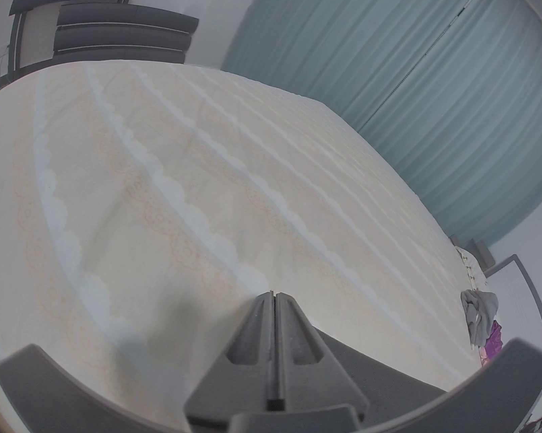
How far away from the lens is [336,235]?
19.2cm

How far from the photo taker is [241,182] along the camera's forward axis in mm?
162

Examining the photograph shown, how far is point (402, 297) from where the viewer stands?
0.192 meters

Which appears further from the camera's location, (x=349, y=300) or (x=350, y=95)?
(x=350, y=95)

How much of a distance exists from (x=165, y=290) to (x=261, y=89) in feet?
1.729

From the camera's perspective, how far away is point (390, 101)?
98.0 centimetres

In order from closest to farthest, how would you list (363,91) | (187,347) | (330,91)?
(187,347) < (363,91) < (330,91)

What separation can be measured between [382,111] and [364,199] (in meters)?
1.253

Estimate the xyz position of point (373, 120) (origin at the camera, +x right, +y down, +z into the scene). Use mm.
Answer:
(788, -736, 1112)

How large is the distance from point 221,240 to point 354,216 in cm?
19.9

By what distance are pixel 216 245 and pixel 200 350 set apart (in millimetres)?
65

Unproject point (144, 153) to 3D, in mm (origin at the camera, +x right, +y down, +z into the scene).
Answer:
(-107, -52, 123)

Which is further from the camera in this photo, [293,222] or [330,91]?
[330,91]

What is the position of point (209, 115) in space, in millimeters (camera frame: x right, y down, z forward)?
(-85, -136, 208)

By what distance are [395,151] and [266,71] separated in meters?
1.353

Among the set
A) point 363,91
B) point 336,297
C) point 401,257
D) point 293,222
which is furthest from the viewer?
point 363,91

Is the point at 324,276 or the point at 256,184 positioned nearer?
the point at 324,276

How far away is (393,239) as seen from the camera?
0.909 feet

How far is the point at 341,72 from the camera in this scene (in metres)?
1.048

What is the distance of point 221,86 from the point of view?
293 millimetres

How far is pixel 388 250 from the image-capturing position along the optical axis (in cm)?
24.2

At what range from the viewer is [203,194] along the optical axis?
0.436 feet

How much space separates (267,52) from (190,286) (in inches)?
76.34
